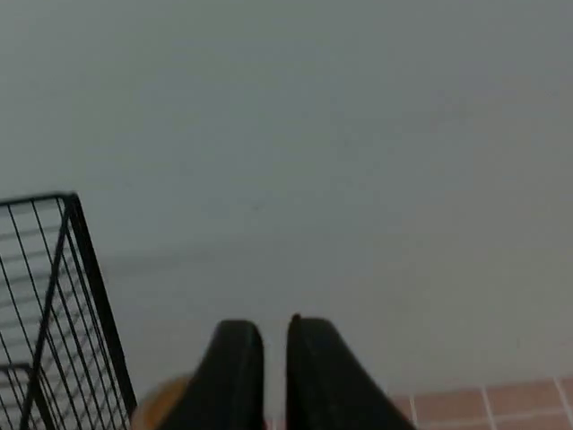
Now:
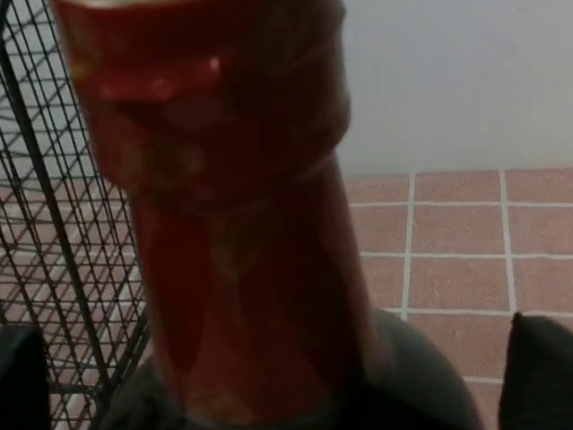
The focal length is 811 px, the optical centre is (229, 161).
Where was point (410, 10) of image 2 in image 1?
[313, 285]
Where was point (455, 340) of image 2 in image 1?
out of view
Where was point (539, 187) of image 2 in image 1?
[440, 410]
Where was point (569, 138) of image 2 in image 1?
[455, 367]
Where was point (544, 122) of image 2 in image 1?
[433, 357]
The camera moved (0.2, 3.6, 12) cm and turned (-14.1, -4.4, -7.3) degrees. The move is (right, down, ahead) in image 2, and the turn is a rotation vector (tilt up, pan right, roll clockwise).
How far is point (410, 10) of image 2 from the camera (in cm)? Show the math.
In image 1: (313, 285)
Lens distortion: small
With the camera's turn undone = (313, 285) rotated by (14.1, 4.4, 7.3) degrees = (372, 99)
Parallax in y = 99 - 10 = 89 px
Pixels from centre = 99 - 161 = -62 px
Depth = (focal length * move down - pixels from centre * move ahead) / parallax = (811 * 3.6 - (-62) * 12) / 89 = (2919.6 - (-744)) / 89 = 3663.6 / 89 = 41.2 cm
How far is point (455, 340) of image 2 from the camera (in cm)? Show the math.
In image 1: out of view, so can't triangulate
Estimated depth ≈ 36.3 cm
